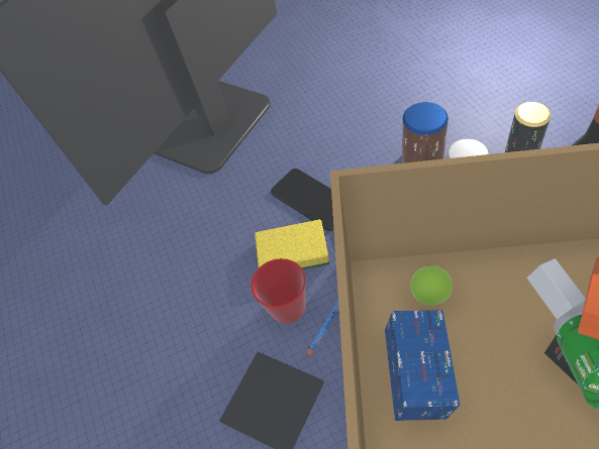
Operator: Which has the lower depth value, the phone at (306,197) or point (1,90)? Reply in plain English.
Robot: Should be the phone at (306,197).
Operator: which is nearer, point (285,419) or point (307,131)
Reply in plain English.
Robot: That's point (285,419).
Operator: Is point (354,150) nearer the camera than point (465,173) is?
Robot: nope
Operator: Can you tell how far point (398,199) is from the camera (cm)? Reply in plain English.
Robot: About 72.1cm.
